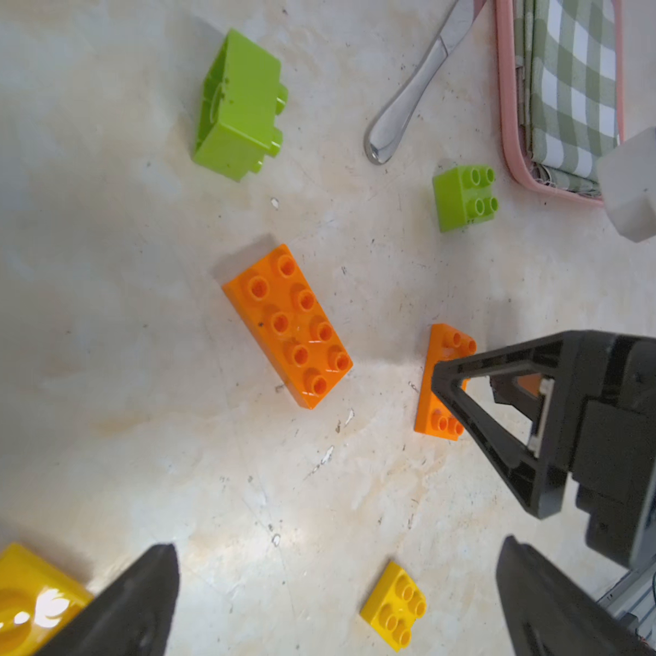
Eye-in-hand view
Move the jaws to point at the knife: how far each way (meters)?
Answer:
0.032 m right, then 0.098 m up
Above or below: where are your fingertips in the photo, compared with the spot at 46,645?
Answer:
Above
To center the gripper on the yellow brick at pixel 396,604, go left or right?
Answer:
Right
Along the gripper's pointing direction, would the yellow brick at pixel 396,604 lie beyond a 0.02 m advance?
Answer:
Yep
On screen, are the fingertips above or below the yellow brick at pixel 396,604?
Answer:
Above
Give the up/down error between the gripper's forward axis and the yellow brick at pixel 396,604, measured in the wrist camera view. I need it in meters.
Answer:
0.120 m down
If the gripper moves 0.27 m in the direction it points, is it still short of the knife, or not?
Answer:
Nope
